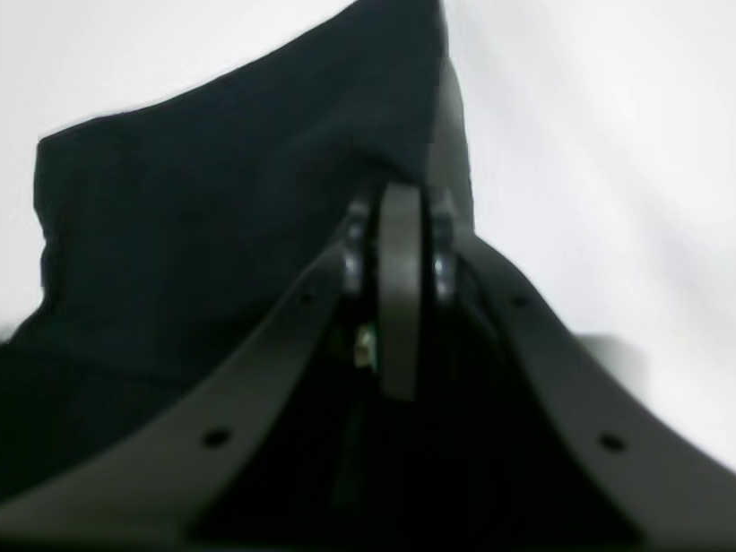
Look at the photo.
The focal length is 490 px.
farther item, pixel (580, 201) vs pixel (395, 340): Pixel (580, 201)
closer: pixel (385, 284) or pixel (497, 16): Pixel (385, 284)
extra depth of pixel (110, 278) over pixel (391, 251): 9.0 centimetres
